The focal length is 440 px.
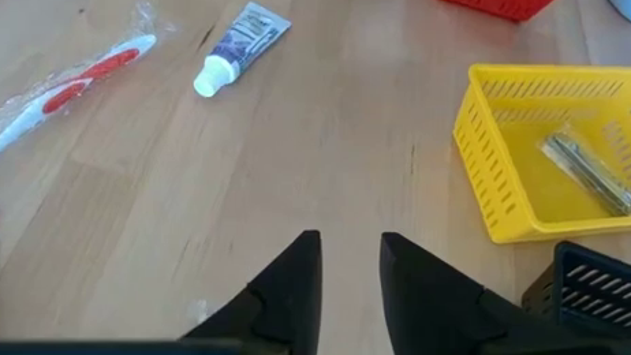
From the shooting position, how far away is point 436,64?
0.358 meters

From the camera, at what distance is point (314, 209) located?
0.273 m

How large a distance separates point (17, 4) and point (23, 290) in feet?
0.673

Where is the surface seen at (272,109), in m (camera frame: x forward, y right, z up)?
(0.304, -0.030, 0.046)

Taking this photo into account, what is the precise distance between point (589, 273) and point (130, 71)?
306 mm

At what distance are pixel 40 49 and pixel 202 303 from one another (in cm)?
20.2

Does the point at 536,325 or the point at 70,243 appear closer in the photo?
the point at 536,325

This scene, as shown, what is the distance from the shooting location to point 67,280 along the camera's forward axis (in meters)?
0.225

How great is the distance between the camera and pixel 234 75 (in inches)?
11.59

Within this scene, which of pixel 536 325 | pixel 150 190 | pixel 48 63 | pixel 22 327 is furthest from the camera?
pixel 48 63

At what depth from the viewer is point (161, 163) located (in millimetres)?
268

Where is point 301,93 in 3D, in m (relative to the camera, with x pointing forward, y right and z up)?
(0.316, -0.010, 0.060)

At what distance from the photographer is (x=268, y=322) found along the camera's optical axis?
0.204 feet

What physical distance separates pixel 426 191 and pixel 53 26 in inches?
10.95

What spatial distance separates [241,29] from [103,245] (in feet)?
0.570

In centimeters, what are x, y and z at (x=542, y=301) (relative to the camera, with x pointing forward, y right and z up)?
(23.7, 12.2, -6.6)

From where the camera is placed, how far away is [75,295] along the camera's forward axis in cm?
22.3

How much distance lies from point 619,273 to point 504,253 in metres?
0.064

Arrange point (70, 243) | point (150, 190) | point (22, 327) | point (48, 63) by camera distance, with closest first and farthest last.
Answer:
1. point (22, 327)
2. point (70, 243)
3. point (150, 190)
4. point (48, 63)

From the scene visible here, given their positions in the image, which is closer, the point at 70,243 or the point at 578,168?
the point at 70,243

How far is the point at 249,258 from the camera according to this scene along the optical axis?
0.250 metres

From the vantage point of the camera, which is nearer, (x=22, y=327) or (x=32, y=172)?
(x=22, y=327)

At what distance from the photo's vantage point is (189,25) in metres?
0.326
